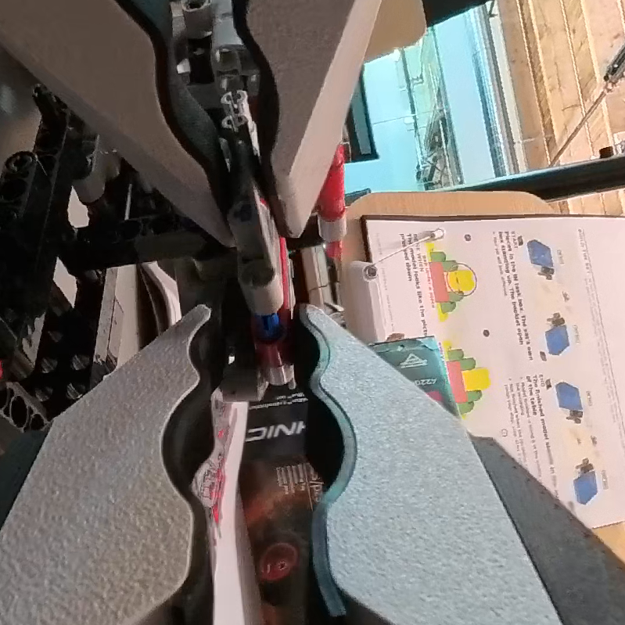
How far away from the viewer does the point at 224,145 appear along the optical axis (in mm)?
121

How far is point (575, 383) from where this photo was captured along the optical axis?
58.5cm

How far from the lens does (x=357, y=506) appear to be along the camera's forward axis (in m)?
0.081

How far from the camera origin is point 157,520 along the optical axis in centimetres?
7.6

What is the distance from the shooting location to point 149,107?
0.102 m
